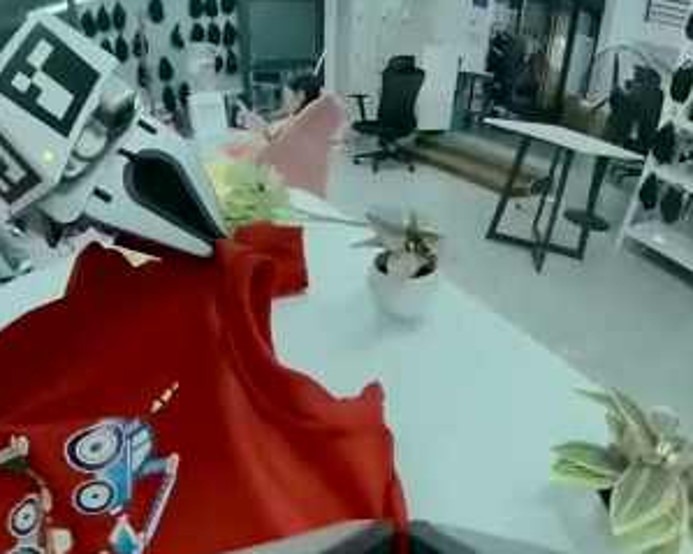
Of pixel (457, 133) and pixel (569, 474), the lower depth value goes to pixel (569, 474).
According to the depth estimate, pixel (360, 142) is 4.13 m from the camera.
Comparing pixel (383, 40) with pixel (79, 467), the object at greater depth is pixel (383, 40).
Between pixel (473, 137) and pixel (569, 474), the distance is 4.81 m.
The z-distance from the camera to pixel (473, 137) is 4.28 m.
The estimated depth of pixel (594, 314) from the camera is 1.56 m.
